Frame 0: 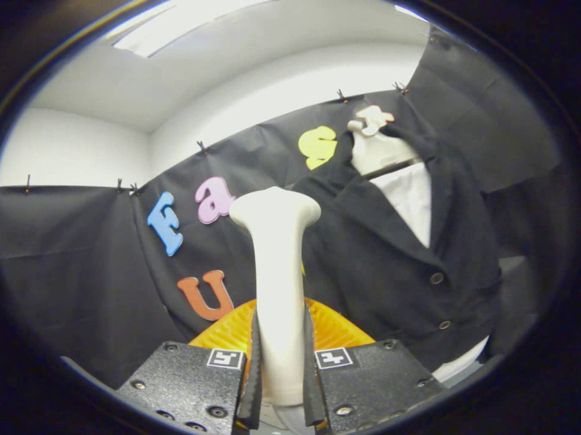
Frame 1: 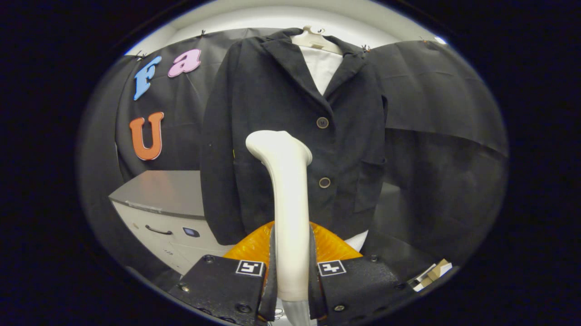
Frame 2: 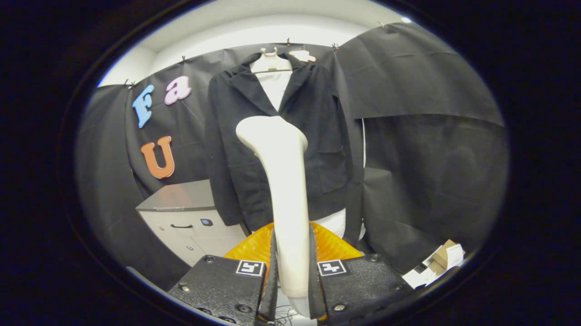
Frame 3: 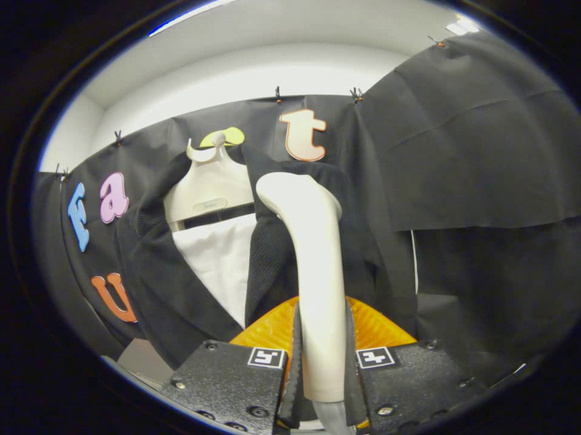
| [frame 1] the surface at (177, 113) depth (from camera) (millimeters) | 505 |
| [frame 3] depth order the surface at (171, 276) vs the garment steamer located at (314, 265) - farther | surface at (171, 276) |
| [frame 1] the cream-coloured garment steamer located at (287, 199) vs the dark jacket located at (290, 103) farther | dark jacket |
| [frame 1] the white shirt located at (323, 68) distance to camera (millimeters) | 247 |
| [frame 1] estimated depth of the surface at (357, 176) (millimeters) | 294 |
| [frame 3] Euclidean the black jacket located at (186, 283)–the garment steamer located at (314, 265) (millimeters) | 173 |
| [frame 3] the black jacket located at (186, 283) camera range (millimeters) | 198 |
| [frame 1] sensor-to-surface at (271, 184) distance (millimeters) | 245 |
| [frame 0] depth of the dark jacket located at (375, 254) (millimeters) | 285 |
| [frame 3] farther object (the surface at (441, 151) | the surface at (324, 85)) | surface at (324, 85) |
